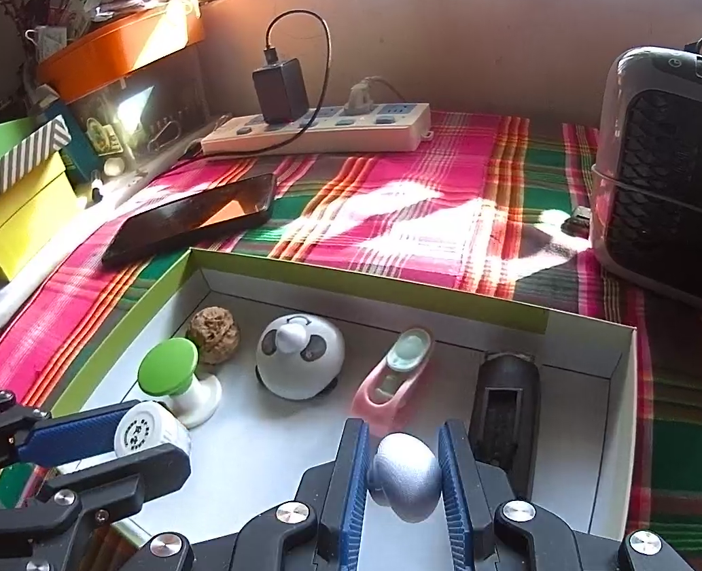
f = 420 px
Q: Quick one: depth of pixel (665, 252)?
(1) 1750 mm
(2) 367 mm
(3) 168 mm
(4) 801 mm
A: 3
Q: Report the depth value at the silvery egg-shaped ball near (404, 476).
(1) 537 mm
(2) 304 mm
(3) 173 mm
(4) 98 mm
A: 4
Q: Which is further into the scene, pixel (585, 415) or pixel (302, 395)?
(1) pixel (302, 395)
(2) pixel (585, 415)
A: 1
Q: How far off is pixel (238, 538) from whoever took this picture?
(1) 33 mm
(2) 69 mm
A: 2
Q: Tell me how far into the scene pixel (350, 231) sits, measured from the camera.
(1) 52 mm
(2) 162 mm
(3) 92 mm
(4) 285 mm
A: 4
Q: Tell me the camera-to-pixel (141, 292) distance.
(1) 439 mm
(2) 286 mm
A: 2
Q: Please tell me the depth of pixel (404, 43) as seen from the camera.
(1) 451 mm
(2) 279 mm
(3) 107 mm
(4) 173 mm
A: 1
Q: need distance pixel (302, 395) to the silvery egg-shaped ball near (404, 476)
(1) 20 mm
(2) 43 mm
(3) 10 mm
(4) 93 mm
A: 4
